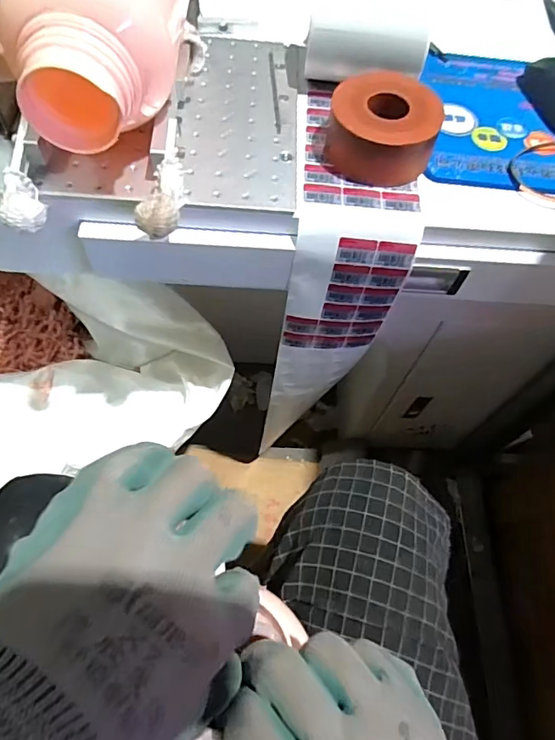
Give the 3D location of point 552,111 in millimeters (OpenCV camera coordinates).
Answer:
(284, -267, 515)

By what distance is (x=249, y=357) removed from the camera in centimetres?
101.9

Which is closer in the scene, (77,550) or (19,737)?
(19,737)

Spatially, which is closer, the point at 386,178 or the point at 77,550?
the point at 77,550

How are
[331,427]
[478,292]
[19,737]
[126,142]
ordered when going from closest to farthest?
[19,737] < [126,142] < [478,292] < [331,427]

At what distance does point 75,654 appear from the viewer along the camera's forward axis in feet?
0.544

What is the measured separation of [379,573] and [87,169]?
1.339 ft

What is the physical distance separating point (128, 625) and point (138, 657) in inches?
0.42

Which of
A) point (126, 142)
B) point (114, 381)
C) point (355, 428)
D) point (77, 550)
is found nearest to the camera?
point (77, 550)

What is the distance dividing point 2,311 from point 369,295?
29.72 inches

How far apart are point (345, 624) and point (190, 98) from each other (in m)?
0.480

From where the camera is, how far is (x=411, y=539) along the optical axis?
38.4 centimetres

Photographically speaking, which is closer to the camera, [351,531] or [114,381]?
[351,531]

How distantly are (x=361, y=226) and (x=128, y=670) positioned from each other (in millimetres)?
373

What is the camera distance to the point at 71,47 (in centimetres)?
33.0

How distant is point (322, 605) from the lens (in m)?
0.372

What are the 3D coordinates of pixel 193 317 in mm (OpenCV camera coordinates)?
(-121, -75, 715)

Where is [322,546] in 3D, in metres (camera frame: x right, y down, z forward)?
(0.035, 0.137, 0.387)

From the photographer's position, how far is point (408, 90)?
17.58 inches

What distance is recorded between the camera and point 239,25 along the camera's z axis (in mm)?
545

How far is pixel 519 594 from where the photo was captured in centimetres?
78.3

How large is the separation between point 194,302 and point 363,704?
84.3 cm

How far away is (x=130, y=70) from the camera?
359 millimetres
